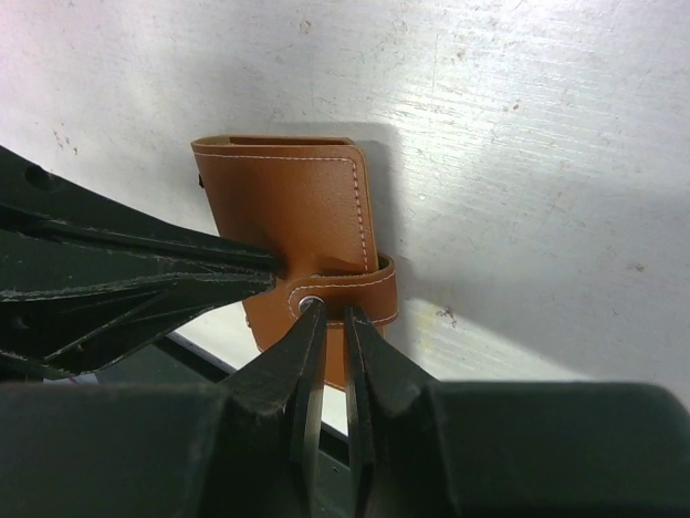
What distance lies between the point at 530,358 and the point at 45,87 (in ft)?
0.896

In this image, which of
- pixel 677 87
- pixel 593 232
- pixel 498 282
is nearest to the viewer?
pixel 677 87

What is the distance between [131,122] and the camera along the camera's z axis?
20.5cm

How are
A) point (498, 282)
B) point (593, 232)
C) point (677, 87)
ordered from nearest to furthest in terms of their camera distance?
point (677, 87), point (593, 232), point (498, 282)

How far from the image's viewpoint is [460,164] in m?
0.126

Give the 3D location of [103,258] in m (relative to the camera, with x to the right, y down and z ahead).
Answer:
(-0.070, 0.000, 0.124)

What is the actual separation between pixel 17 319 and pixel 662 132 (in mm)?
179

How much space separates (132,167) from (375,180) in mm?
145

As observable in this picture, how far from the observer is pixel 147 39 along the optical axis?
17.3cm

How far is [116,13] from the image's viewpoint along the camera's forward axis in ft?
0.576

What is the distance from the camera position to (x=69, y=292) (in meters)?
0.115

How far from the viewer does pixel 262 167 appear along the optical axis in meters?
0.152

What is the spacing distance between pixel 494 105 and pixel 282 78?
7.1 cm

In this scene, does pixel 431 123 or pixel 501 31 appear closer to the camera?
pixel 501 31

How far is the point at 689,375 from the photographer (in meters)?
0.118

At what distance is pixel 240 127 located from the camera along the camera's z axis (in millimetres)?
168

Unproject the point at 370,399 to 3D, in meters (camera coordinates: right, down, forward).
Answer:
(0.004, 0.024, 0.075)

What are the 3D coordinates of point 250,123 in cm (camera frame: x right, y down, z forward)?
(-3.6, -5.1, 16.3)

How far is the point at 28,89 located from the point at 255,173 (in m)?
0.188

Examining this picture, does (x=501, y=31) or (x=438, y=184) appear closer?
(x=501, y=31)

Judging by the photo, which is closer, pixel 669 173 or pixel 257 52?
pixel 669 173

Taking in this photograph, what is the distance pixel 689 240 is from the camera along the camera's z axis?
10.3 centimetres

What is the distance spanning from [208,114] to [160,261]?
70mm
